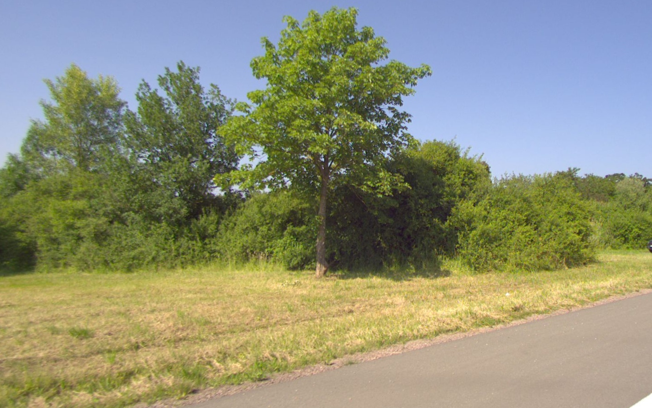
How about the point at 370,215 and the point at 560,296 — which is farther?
the point at 370,215

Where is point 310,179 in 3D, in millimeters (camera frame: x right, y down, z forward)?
(-483, -781, 15660)

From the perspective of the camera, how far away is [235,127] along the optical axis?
1293 centimetres

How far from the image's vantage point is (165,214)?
891 inches

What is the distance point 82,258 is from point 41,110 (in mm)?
13225

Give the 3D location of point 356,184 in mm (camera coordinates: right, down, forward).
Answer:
(1167, -689, 16907)

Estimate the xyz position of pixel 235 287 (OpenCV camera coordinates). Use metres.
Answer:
(-2.90, 2.61, 14.97)

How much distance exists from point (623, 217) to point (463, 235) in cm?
3405

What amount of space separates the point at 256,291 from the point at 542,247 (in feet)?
35.1

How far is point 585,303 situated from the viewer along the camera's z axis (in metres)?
8.76

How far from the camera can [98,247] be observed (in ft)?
73.7

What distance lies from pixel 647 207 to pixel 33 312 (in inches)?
2151

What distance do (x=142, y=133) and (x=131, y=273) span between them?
6512 mm

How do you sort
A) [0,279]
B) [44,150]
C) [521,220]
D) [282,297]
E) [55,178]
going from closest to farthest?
1. [282,297]
2. [521,220]
3. [0,279]
4. [55,178]
5. [44,150]

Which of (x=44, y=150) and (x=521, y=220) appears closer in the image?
(x=521, y=220)

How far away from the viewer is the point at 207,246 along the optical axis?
2206 cm

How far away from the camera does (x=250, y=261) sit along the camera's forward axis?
20625 millimetres

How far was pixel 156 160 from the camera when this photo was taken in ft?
74.8

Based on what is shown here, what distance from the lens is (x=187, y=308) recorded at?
9.87 metres

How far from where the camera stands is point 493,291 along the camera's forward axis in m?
11.5

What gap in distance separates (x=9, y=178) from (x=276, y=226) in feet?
67.8

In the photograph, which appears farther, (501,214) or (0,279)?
(0,279)

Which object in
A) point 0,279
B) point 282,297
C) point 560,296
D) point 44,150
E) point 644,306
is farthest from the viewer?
point 44,150
